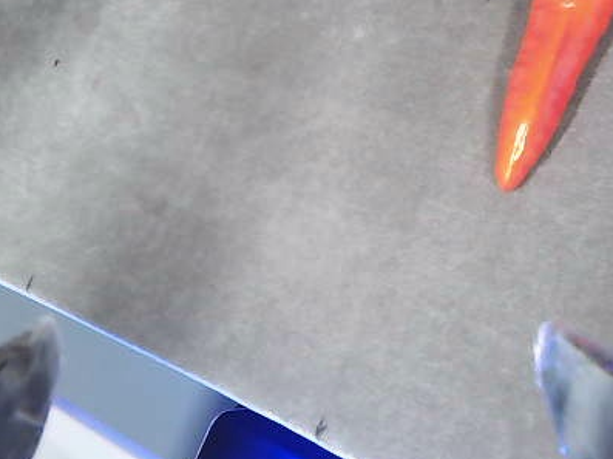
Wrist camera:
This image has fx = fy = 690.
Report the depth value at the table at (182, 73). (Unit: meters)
I'd estimate 0.445 m.
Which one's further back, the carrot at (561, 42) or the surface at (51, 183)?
The surface at (51, 183) is further away.
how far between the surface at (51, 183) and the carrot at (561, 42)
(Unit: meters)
That's roughly 0.324 m.
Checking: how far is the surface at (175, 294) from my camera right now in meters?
Estimated at 0.406 m.
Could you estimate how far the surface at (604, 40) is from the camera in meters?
It's about 0.349 m away.
